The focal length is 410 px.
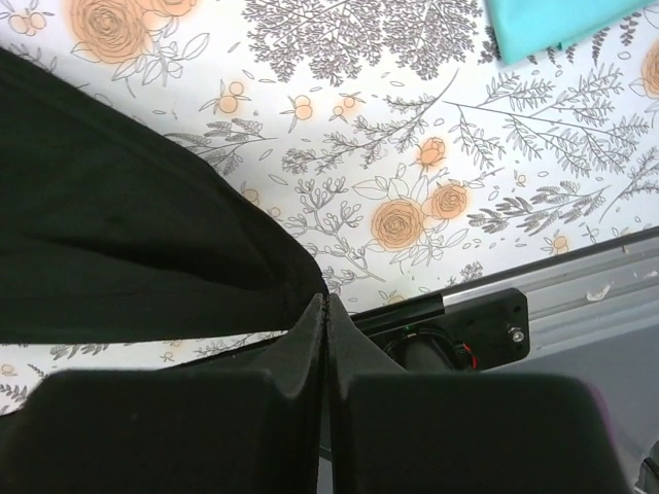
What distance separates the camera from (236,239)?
0.915 feet

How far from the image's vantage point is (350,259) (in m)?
0.305

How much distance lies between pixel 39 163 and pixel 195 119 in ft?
0.318

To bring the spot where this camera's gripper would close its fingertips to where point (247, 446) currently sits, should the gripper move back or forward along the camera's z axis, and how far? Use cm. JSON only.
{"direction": "back", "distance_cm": 11.7}

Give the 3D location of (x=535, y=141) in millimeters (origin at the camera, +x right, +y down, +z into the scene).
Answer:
(147, -79, 287)

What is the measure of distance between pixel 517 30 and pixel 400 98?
8.0cm

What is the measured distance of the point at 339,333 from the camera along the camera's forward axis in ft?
0.339

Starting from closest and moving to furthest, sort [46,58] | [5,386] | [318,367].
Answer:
[318,367] → [46,58] → [5,386]

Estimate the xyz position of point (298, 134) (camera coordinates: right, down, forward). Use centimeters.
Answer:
(-2.1, -7.7, 26.6)

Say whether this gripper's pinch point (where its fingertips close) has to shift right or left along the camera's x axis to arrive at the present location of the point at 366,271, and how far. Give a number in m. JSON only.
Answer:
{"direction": "right", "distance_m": 0.029}

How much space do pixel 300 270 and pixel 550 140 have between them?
0.667 feet

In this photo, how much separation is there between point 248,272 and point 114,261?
0.090 meters

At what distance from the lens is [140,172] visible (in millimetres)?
255

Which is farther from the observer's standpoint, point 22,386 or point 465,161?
point 22,386

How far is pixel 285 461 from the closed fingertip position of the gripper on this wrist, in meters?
0.096

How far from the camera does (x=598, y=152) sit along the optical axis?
0.972 ft

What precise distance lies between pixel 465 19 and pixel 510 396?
0.913 feet

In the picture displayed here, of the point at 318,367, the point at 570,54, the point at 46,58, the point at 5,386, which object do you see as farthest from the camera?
the point at 5,386

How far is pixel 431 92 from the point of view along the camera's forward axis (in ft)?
0.872

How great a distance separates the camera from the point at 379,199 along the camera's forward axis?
29.0 cm

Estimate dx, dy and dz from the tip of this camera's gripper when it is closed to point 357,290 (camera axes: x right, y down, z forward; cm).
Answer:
(2.3, 1.1, 16.7)

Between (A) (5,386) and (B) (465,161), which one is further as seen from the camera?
(A) (5,386)

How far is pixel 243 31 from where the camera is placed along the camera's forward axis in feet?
0.786

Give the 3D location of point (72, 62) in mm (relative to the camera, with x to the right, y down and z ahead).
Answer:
(-151, -111, 235)

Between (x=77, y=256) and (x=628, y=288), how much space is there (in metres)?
0.435

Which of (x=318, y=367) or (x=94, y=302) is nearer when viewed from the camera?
(x=318, y=367)

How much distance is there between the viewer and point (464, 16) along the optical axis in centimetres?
25.1
